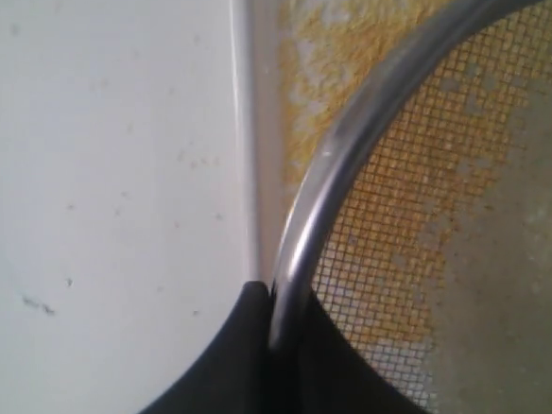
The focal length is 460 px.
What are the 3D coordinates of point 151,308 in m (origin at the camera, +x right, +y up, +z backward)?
(-0.055, -0.044, -0.206)

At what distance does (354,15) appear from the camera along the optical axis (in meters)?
0.195

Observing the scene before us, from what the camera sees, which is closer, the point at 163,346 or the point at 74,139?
the point at 74,139

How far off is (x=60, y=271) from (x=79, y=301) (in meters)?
0.015

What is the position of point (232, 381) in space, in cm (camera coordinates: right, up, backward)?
(-0.7, -2.7, -7.5)

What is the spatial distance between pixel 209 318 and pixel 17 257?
0.275 ft

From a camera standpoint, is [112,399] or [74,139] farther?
[112,399]

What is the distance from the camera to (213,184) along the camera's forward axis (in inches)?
7.93

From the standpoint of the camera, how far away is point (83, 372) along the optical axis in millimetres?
205

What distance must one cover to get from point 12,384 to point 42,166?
9.4 centimetres

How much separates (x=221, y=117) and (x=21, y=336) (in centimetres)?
12.5

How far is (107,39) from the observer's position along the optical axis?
18.4 cm

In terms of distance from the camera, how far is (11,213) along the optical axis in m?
0.189

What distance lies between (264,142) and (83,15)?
8.6 centimetres

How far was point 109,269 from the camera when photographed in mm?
200

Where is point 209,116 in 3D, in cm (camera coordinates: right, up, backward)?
(-2.8, 3.8, -19.6)

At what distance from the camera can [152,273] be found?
0.203 meters

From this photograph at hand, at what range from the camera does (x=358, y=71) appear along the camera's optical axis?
19.9 centimetres

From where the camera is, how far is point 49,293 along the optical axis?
0.647ft

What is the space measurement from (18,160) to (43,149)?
0.011 m
